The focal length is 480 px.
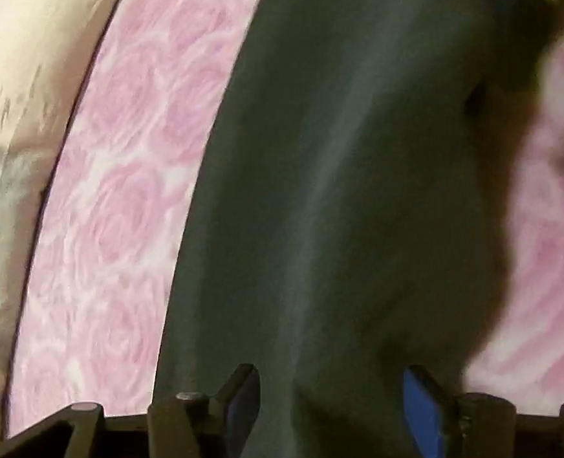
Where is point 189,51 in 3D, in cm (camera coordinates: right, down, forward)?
(-8.4, -15.7, 40.2)

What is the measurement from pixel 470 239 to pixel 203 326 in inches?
5.44

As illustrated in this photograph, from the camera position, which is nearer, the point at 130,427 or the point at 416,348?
the point at 130,427

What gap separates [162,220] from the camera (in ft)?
1.178

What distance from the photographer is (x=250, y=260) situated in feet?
0.773

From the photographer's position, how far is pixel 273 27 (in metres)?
0.252

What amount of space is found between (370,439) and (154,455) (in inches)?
4.82

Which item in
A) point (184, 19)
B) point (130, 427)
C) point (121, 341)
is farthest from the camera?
point (184, 19)

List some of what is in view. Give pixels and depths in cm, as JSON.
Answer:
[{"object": "long dark green garment", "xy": [341, 155], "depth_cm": 19.6}, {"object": "pink rose-print bedspread", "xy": [134, 182], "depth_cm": 39.9}]

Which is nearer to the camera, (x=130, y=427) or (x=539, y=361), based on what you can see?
(x=130, y=427)

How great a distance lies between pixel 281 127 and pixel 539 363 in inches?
6.43

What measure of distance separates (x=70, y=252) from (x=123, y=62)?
0.206 metres

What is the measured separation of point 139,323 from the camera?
34.8 cm

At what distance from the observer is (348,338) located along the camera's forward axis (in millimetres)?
182

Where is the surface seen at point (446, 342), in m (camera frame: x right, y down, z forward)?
(0.064, 0.044, 0.177)

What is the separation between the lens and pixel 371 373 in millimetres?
179

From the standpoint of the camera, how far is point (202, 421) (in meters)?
0.099

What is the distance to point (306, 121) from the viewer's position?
0.233 metres
